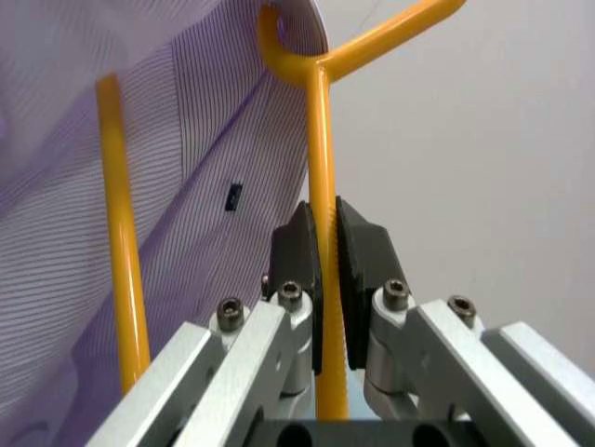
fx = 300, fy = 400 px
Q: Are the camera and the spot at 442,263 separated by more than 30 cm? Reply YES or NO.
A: YES
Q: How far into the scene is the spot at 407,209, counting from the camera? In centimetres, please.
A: 56.4
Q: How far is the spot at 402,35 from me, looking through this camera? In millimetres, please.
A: 160
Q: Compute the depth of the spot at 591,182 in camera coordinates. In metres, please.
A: 0.525
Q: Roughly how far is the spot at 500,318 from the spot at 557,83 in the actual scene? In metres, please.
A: 0.340
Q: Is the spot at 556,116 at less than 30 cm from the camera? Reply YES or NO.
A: NO
